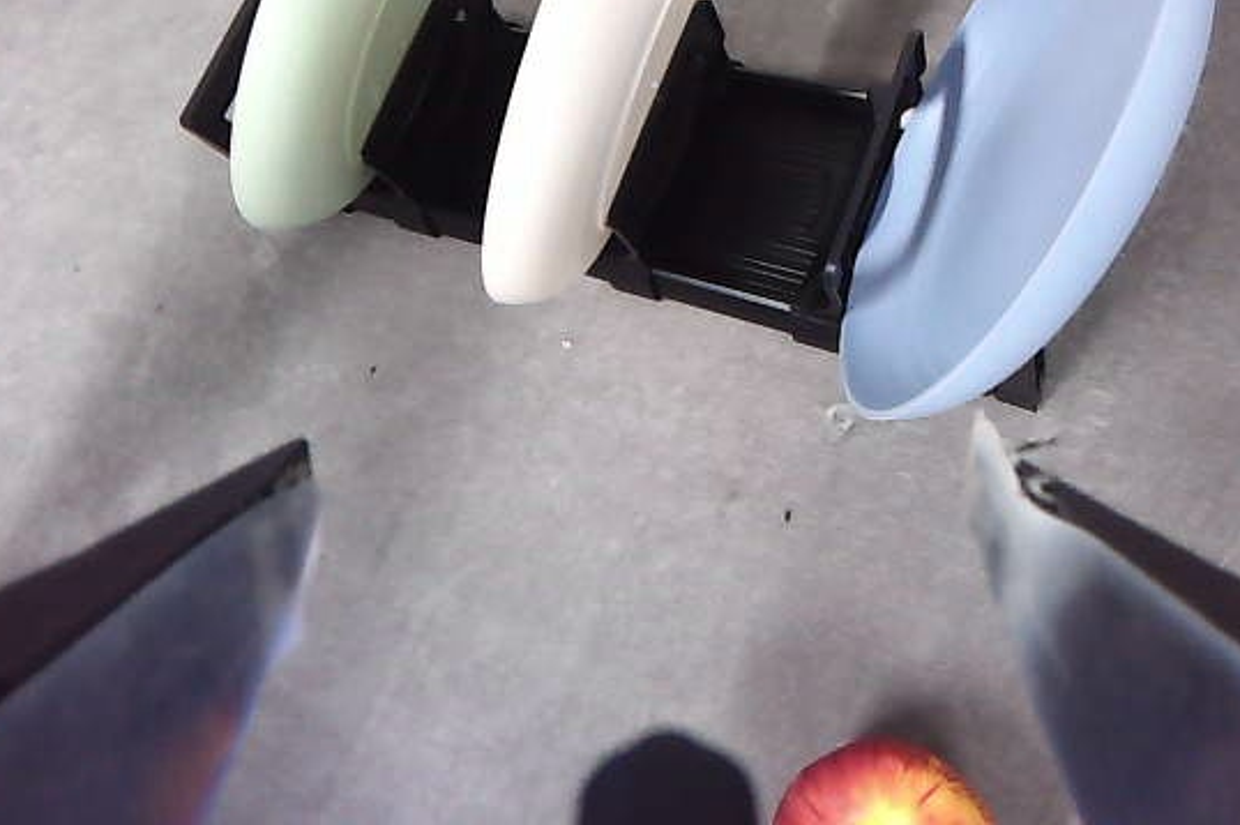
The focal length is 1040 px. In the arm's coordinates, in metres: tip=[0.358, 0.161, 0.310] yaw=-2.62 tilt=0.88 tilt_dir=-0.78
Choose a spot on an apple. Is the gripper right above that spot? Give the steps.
Apple: pixel (881, 780)
Spot straight below the gripper: (882, 683)
Gap right in the image ≈ 0.003 m
Gap up in the image ≈ -0.032 m
Image right, in the arm's axes = (cos(yaw), sin(yaw)) = (cos(-2.62), sin(-2.62)) = (-0.867, -0.498)
Image up, in the arm's axes = (-sin(yaw), cos(yaw)) = (0.498, -0.867)
Move = gap right × image right + gap up × image up = 0.003 × (-0.867, -0.498) + (-0.032) × (0.498, -0.867) = (-0.019, 0.026) m
Goal = tip + move = (0.358, 0.161) + (-0.019, 0.026) = (0.339, 0.187) m
Length of the move = √((-0.019)² + 0.026²) = 0.032 m
Lined up (within 0.02 m)? 0.032 ≥ 0.02, so no
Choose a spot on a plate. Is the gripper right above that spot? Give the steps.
Plate: pixel (1045, 123)
Spot straight below the gripper: (882, 683)
Gap right in the image ≈ 0.079 m
Gap up in the image ≈ 0.174 m
Image right, in the arm's axes = (cos(yaw), sin(yaw)) = (cos(-2.62), sin(-2.62)) = (-0.867, -0.498)
Image up, in the arm's axes = (-sin(yaw), cos(yaw)) = (0.498, -0.867)
Move = gap right × image right + gap up × image up = 0.079 × (-0.867, -0.498) + 0.174 × (0.498, -0.867) = (0.018, -0.190) m
Goal = tip + move = (0.358, 0.161) + (0.018, -0.190) = (0.376, -0.029) m
Length of the move = √(0.018² + (-0.190)²) = 0.191 m
Lined up (within 0.02 m)? 0.191 ≥ 0.02, so no
